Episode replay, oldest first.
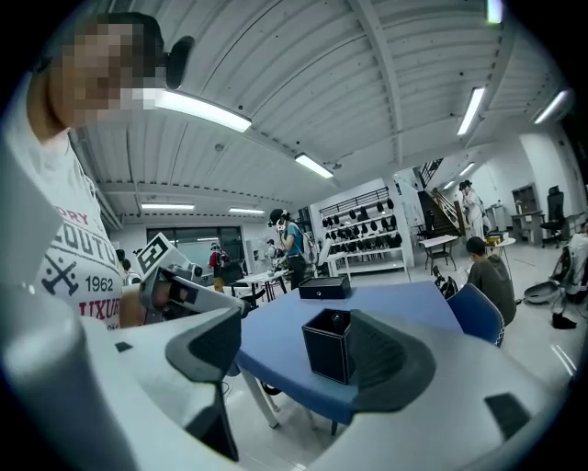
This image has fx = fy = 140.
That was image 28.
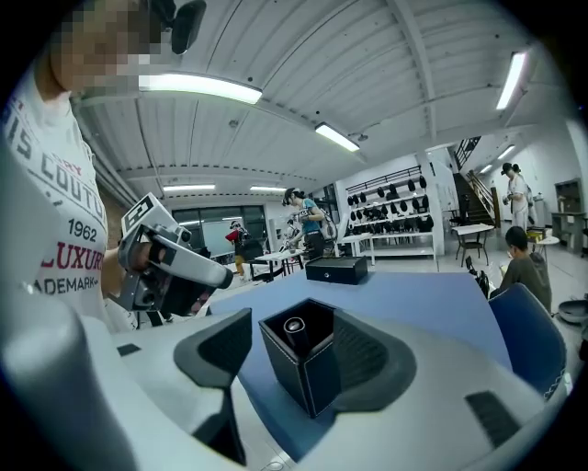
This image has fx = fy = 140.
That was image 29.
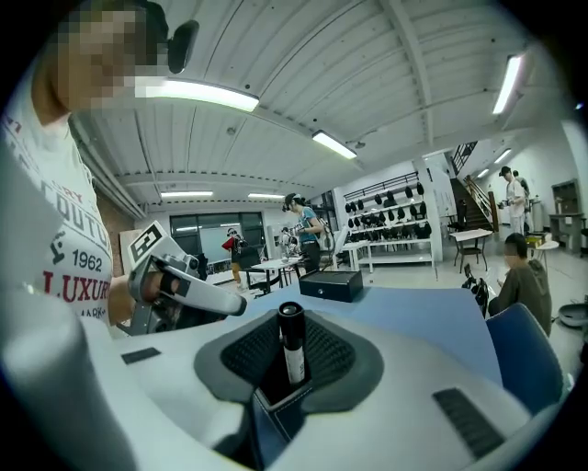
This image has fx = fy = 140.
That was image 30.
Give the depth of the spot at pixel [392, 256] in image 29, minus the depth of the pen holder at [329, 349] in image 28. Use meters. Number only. 2.8
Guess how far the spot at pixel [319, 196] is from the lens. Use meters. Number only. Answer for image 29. 4.6
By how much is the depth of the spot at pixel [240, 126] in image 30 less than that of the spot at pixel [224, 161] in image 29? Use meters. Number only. 0.9
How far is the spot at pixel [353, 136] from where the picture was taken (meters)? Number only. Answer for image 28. 2.1
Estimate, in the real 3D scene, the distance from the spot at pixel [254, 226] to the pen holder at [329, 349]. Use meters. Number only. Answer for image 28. 4.8
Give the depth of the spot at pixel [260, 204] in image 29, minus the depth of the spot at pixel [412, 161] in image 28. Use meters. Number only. 1.8
